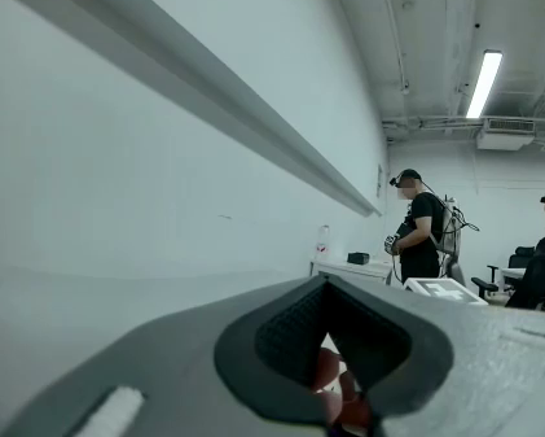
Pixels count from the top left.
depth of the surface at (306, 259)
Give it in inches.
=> 57.1 in
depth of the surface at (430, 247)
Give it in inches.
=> 45.4 in
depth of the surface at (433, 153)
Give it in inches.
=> 108.3 in
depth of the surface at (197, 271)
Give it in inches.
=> 31.1 in
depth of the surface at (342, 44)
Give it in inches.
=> 48.8 in
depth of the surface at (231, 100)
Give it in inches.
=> 30.1 in
